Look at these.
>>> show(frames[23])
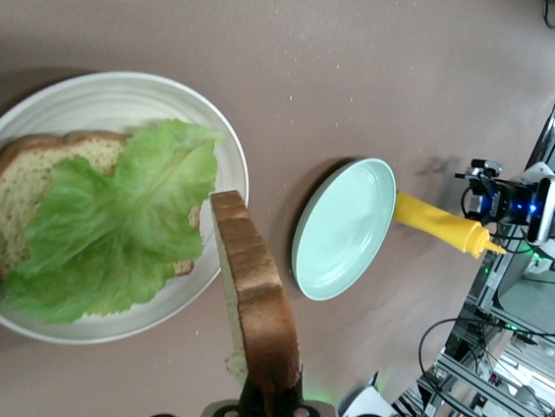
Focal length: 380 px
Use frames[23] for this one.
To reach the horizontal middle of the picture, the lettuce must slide right.
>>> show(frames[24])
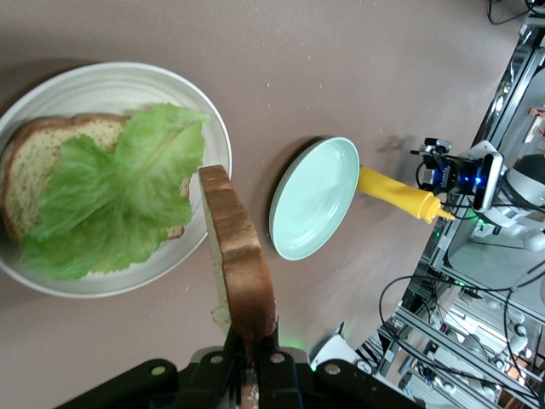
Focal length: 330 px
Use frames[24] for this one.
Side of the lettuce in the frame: left.
